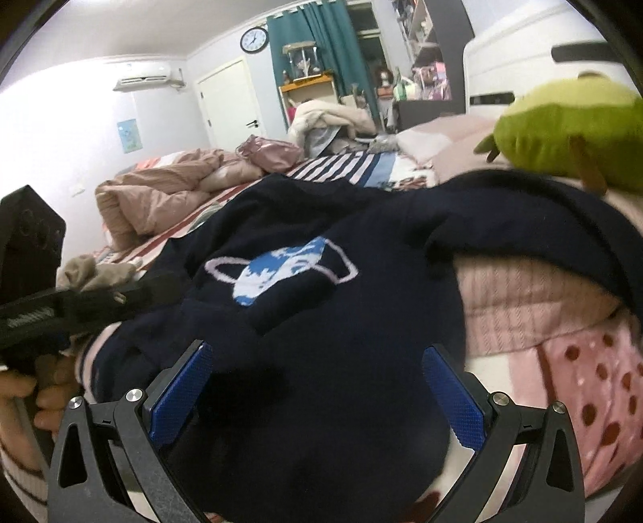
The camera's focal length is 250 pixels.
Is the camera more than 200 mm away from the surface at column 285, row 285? Yes.
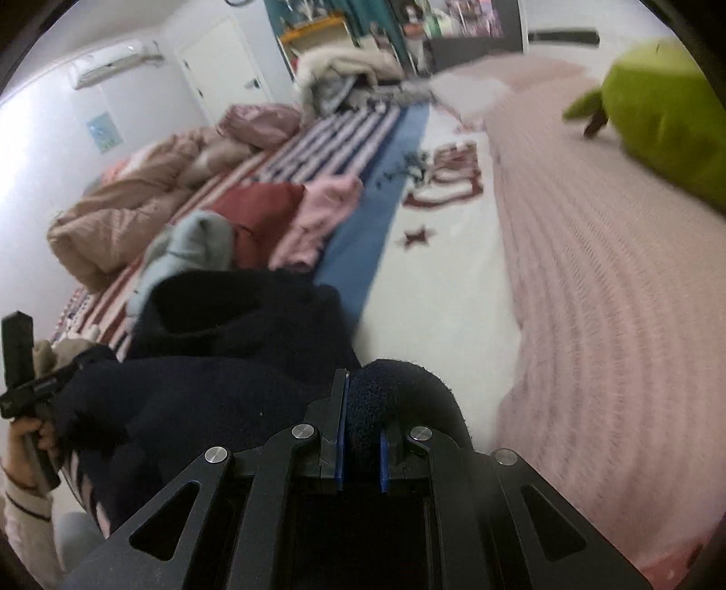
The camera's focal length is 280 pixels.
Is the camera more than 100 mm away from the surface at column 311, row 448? No.
